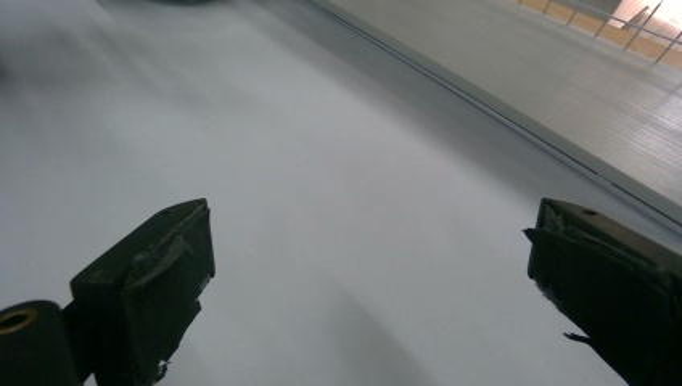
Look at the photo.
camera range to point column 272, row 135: 23 centimetres
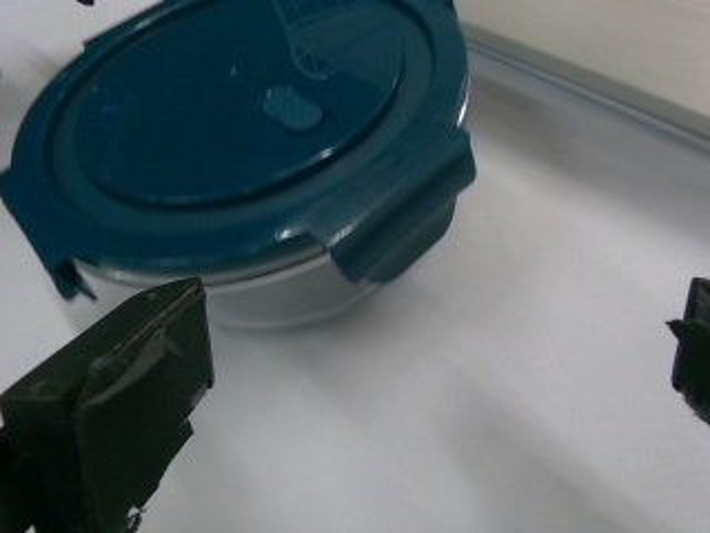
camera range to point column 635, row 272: 17 centimetres
